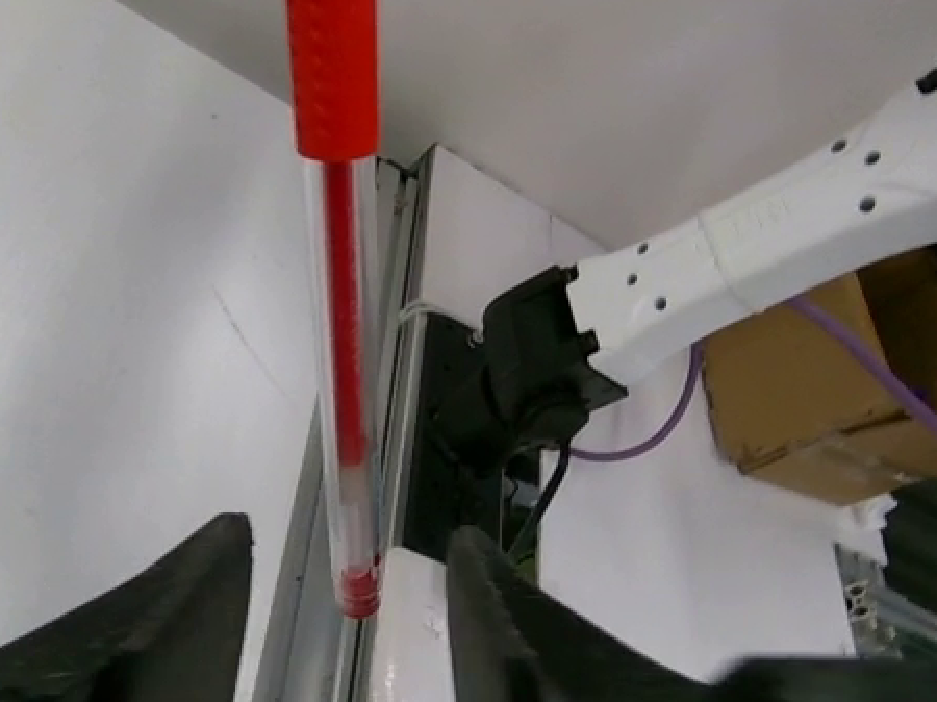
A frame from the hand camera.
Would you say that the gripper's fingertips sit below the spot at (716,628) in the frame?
No.

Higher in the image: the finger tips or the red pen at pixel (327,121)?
The red pen at pixel (327,121).

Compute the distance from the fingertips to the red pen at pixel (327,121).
Around 8.1 cm.

